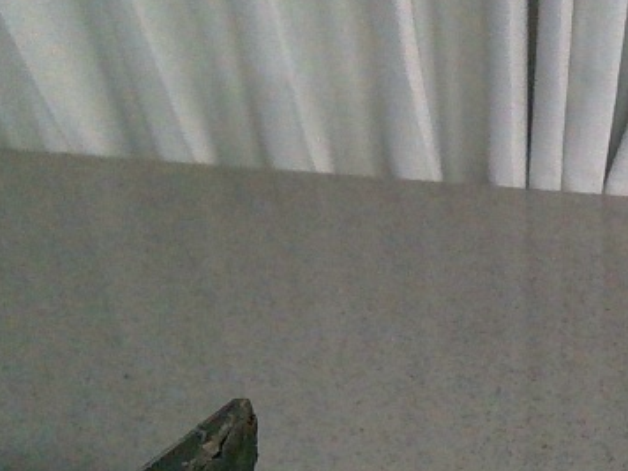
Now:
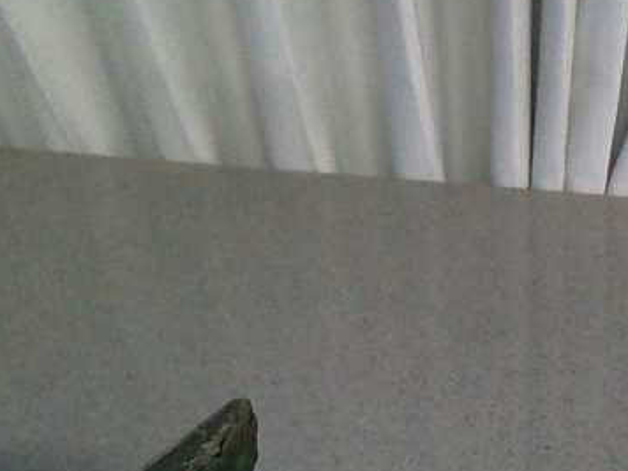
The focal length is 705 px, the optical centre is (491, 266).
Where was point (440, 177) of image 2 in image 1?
[437, 176]
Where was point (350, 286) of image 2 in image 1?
[347, 286]
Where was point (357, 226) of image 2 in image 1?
[354, 226]
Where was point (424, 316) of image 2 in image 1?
[421, 316]
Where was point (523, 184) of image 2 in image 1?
[520, 183]
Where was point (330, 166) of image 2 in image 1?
[328, 166]
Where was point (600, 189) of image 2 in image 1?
[598, 188]
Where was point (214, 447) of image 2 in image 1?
on the gripper
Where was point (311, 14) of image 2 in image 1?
[308, 15]
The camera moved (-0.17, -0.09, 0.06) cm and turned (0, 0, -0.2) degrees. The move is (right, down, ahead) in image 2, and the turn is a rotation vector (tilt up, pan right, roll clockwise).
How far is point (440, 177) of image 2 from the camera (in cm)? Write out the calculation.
Same point in image 1: (437, 176)
Lens distortion: small
Corrected for the turn = (437, 176) rotated by (0, 0, 0.2) degrees = (437, 176)
Parallax in x = 437 - 440 = -3 px, too small to triangulate
Depth by eye ≈ 71.4 cm
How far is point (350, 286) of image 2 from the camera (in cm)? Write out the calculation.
Same point in image 1: (347, 286)
Lens distortion: small
Corrected for the turn = (347, 286) rotated by (0, 0, 0.2) degrees = (347, 285)
Parallax in x = 347 - 350 = -3 px, too small to triangulate
Depth by eye ≈ 54.6 cm
